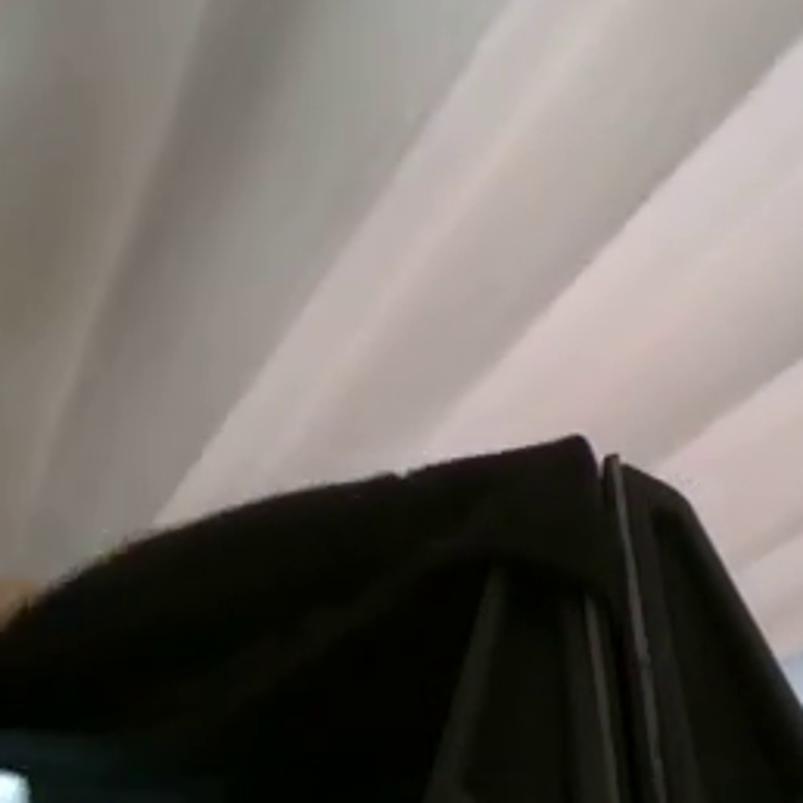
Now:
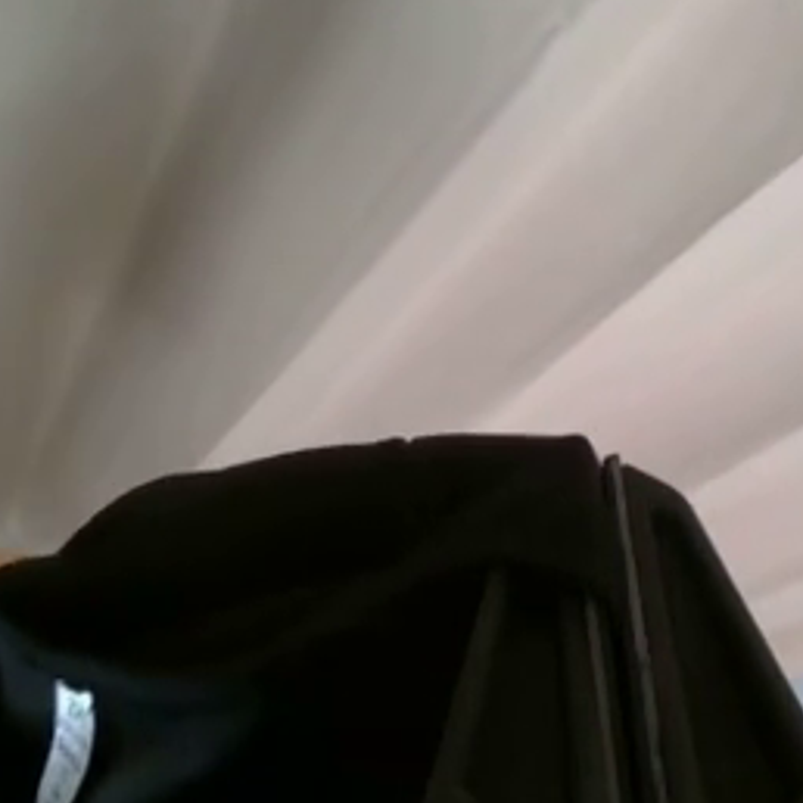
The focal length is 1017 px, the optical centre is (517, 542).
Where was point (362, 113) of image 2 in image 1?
[324, 116]
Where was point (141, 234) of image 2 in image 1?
[130, 250]
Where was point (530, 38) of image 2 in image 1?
[465, 35]
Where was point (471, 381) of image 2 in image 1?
[441, 371]
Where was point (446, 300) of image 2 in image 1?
[413, 293]
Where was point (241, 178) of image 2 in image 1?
[219, 187]
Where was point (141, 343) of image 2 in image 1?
[134, 355]
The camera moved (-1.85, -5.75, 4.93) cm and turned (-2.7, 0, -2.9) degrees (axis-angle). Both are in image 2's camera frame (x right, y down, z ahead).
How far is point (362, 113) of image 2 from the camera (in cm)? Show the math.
Same point in image 1: (324, 116)
Lens distortion: small
Without the rotation = (324, 116) rotated by (2.7, 0, 2.9) degrees = (343, 49)
Disparity in y = 49 − 113 = -64 px
Pixels from centre = 49 − 542 = -493 px
Depth = (focal length × move down − pixels from centre × move ahead) ÷ disparity = (1017 × (-5.75) − (-493) × 4.93) ÷ (-64) = (-5847.75 − (-2430.49)) ÷ (-64) = -3417.26 ÷ (-64) = 53.4 cm
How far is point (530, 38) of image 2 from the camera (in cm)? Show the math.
Same point in image 1: (465, 35)
Lens distortion: small
Without the rotation = (465, 35) rotated by (2.7, 0, 2.9) degrees = (491, -28)
Disparity in y = -28 − 38 = -66 px
Pixels from centre = -28 − 542 = -570 px
Depth = (focal length × move down − pixels from centre × move ahead) ÷ disparity = (1017 × (-5.75) − (-570) × 4.93) ÷ (-66) = (-5847.75 − (-2810.1)) ÷ (-66) = -3037.65 ÷ (-66) = 46.0 cm
